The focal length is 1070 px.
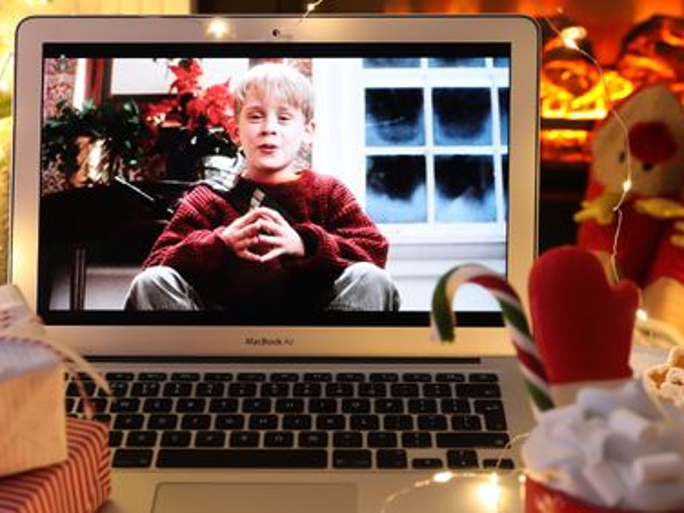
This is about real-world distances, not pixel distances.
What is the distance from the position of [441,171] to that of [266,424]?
10.3 inches

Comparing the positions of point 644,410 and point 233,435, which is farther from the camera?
point 233,435

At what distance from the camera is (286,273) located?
87cm

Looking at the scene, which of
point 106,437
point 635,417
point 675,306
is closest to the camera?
point 635,417

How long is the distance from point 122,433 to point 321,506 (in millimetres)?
162

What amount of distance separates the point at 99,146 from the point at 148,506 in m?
0.34

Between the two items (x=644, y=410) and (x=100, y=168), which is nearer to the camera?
(x=644, y=410)

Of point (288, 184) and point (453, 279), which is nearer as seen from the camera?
point (453, 279)

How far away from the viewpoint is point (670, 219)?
172 centimetres

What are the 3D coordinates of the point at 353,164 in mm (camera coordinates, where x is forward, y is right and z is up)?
(878, 9, 75)

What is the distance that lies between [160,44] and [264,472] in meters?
0.38

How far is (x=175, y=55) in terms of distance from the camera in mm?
875

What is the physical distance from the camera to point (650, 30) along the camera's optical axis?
1951 mm

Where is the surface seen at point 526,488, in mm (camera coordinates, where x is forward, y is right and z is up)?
(472, 81, -102)

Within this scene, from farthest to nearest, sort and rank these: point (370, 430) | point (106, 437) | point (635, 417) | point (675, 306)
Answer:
1. point (675, 306)
2. point (370, 430)
3. point (106, 437)
4. point (635, 417)

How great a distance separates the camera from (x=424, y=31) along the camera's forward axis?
87 cm

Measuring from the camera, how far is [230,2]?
6.16ft

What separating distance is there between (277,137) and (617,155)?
0.96 m

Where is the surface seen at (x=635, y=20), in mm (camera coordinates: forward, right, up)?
(1958, 524, 421)

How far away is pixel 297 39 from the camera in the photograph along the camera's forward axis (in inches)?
34.5

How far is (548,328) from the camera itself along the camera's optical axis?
1.72 feet

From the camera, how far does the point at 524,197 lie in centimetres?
87

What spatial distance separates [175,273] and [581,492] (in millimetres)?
488
